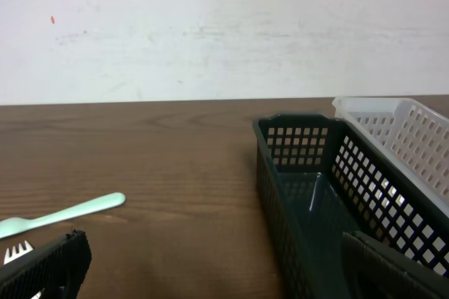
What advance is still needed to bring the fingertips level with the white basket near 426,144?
25.5 cm
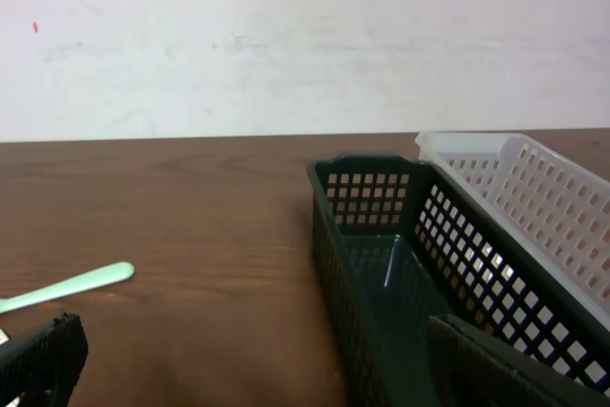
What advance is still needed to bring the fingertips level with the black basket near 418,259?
22.9 cm
